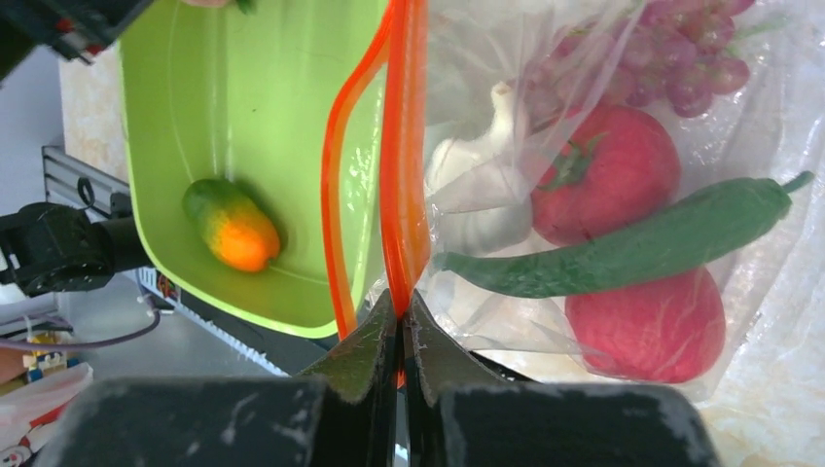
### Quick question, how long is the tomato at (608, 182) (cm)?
Measured end to end, the tomato at (608, 182) is approximately 8.9 cm.

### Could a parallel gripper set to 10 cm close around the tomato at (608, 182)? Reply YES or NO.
YES.

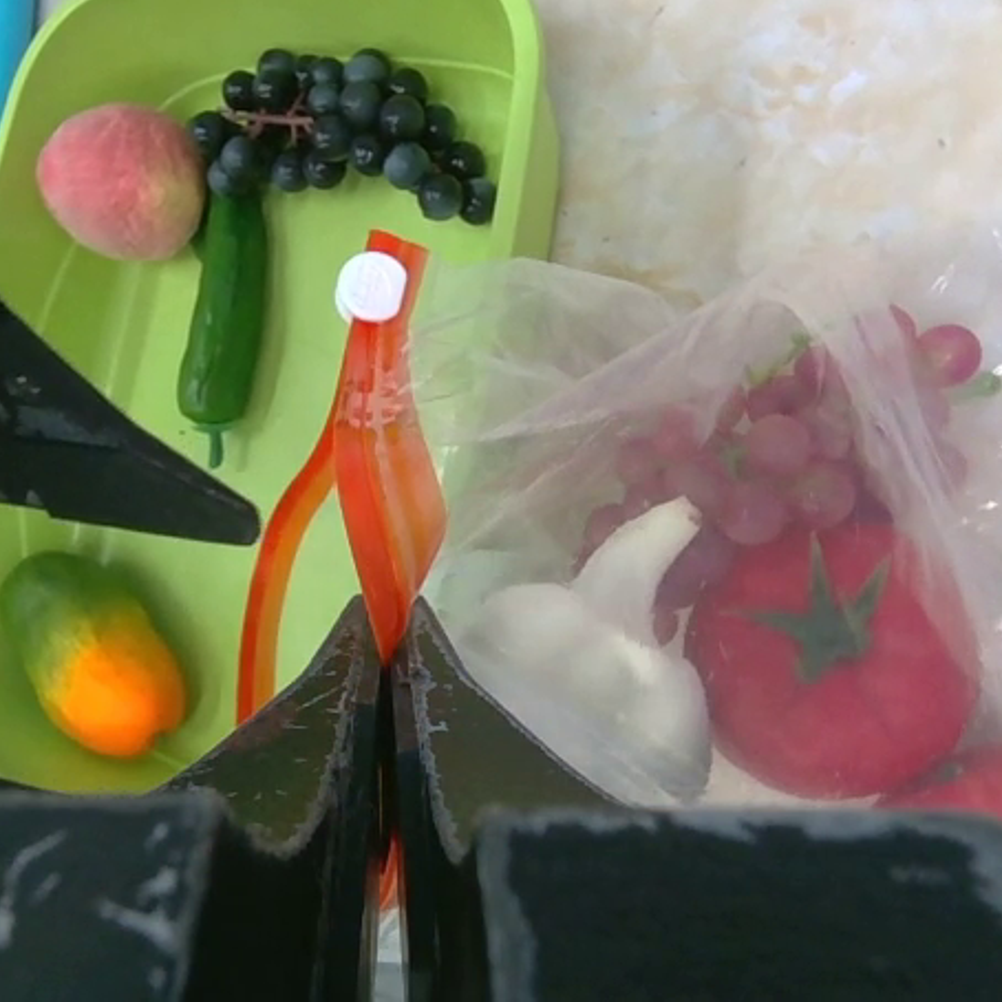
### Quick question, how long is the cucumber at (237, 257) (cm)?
Measured end to end, the cucumber at (237, 257) is approximately 11.1 cm.

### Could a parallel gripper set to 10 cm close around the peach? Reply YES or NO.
YES.

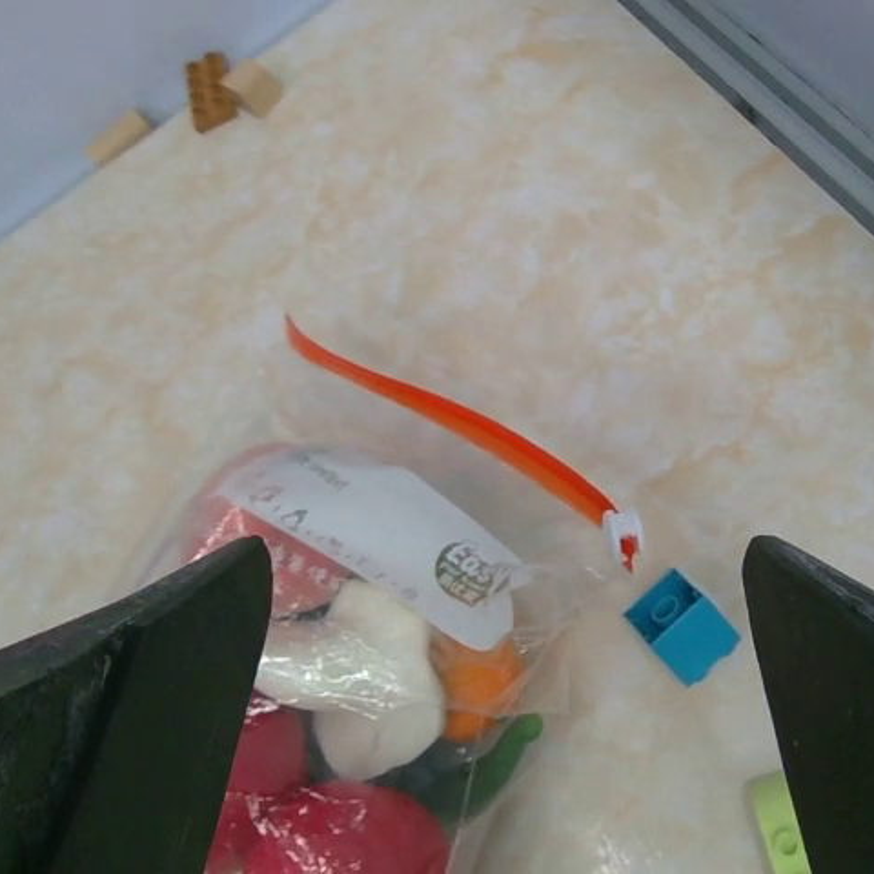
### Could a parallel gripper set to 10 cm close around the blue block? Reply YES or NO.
YES.

